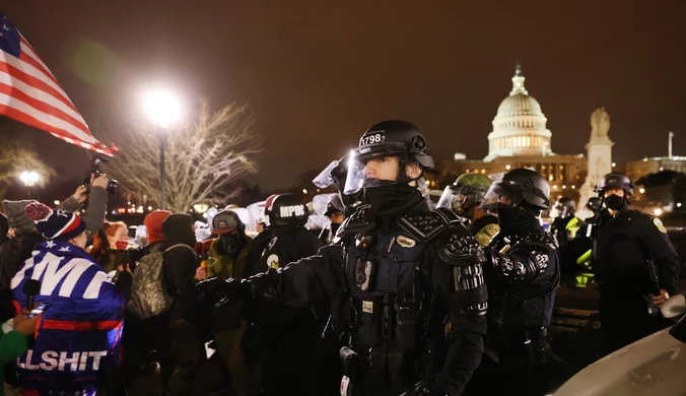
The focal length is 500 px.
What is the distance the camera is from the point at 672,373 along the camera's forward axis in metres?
2.43

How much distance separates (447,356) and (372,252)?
0.63 m

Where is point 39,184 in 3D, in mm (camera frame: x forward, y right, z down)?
(29922, -18350, -827)

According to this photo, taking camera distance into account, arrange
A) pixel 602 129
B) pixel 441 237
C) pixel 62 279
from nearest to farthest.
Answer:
pixel 441 237
pixel 62 279
pixel 602 129

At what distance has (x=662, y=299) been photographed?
461 centimetres

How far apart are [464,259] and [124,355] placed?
3759 millimetres

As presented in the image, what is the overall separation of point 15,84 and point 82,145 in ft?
3.06

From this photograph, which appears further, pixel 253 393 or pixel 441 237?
pixel 253 393

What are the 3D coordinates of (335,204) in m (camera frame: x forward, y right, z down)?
(7.30, -0.11, 0.10)

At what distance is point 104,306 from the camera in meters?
3.02

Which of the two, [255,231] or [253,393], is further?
[255,231]

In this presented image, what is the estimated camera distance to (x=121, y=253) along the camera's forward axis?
529 cm

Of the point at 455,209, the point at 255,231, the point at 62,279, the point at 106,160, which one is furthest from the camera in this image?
the point at 255,231

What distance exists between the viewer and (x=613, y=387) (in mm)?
2564

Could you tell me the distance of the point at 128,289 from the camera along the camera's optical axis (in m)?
4.27

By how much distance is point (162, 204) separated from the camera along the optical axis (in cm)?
1110

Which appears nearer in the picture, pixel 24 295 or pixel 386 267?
pixel 386 267

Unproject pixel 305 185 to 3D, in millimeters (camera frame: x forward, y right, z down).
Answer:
(57844, -4323, -1481)

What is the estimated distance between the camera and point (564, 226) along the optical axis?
10688 mm

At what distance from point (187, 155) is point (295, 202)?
19.0 meters

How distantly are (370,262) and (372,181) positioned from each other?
47 cm

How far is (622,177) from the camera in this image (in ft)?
17.4

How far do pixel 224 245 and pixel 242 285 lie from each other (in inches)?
99.1
